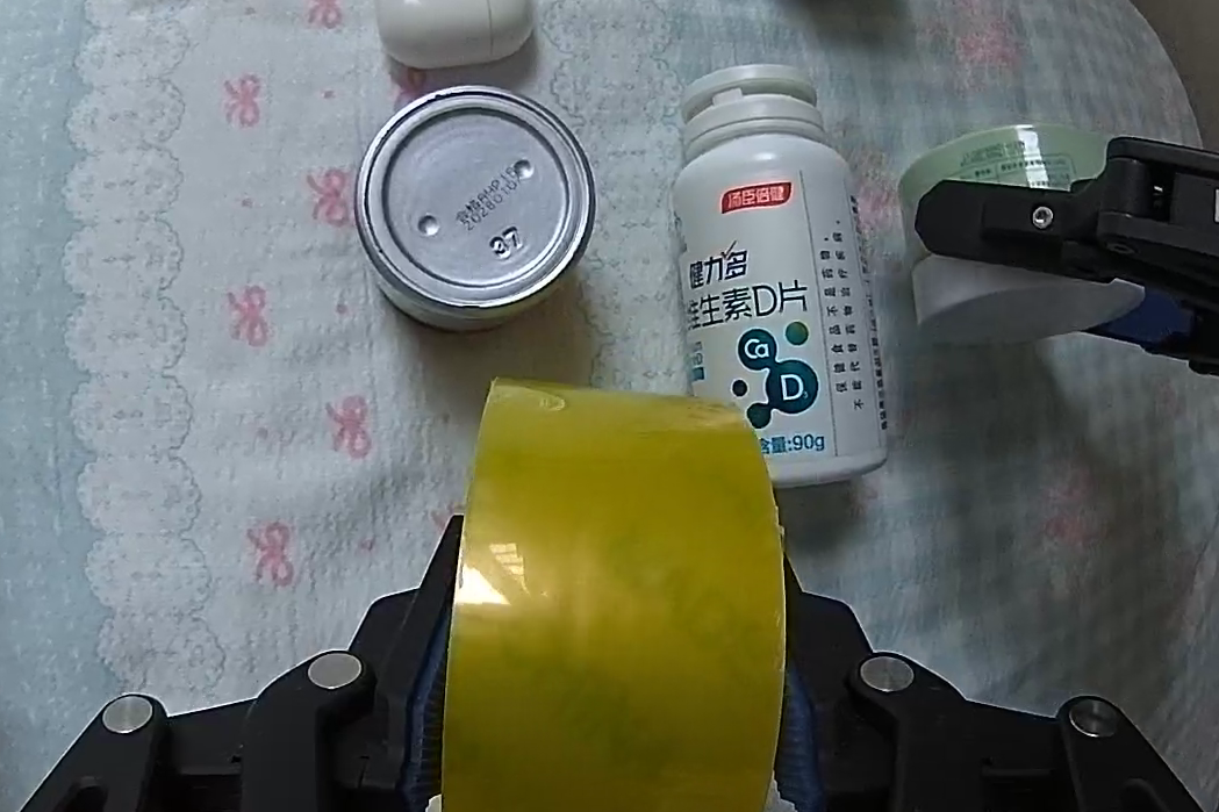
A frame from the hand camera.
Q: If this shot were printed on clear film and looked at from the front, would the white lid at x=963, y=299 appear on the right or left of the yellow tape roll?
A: right
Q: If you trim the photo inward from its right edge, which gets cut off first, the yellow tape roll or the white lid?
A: the white lid
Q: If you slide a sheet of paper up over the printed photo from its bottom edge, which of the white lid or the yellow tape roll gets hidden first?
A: the yellow tape roll
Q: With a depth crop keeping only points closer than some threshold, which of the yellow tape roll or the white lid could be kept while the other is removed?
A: the yellow tape roll
